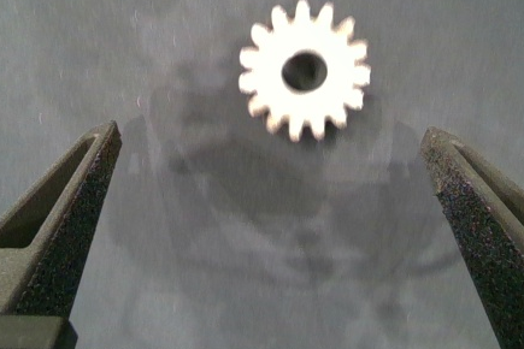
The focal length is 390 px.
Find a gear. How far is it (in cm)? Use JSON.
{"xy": [304, 80], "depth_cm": 14.0}
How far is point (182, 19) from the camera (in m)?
0.140
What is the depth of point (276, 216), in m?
0.156
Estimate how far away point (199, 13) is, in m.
0.139
